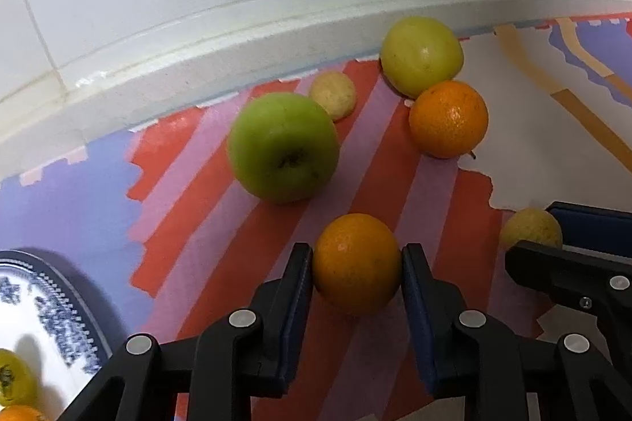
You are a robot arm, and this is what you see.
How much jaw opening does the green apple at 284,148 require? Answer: About 4.7 centimetres
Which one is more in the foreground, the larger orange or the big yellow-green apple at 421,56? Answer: The larger orange
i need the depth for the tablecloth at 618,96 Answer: About 23.1 centimetres
